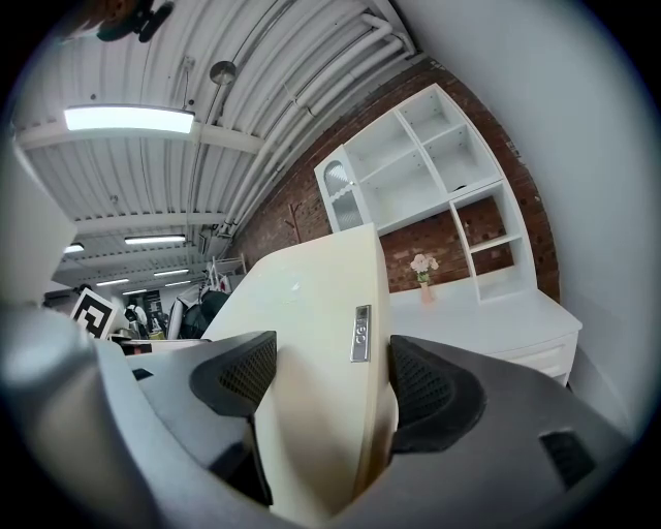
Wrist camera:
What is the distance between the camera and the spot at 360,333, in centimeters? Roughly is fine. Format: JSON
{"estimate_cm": 9}
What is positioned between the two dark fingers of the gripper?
A cream-coloured panel with a metal plate on its edge
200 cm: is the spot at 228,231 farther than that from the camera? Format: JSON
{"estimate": true}
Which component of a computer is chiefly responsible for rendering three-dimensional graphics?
The graphics processing unit
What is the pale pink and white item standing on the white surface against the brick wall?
Flowers in a vase
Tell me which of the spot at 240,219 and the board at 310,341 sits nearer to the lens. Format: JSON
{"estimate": "board at 310,341"}
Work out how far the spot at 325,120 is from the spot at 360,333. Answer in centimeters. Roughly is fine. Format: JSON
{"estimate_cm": 184}
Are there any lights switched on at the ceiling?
Yes, several ceiling lights are switched on.
